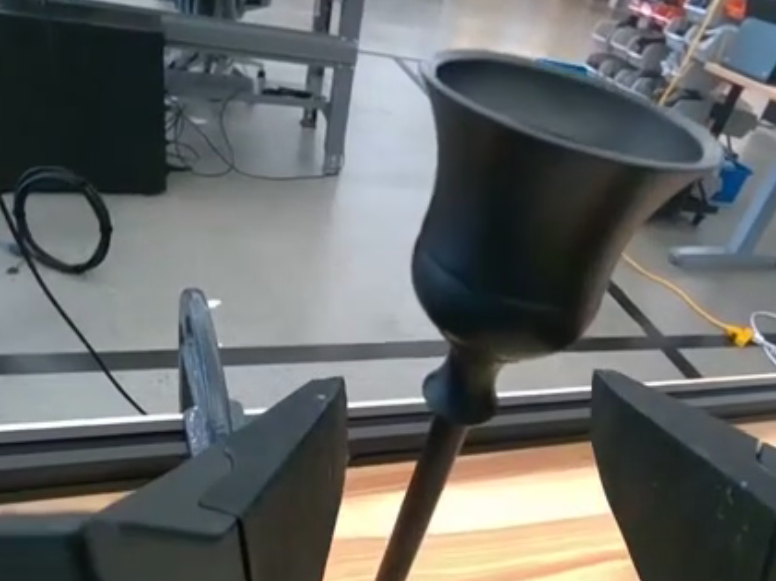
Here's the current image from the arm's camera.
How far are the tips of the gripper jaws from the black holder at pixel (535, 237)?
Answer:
~5.3 cm
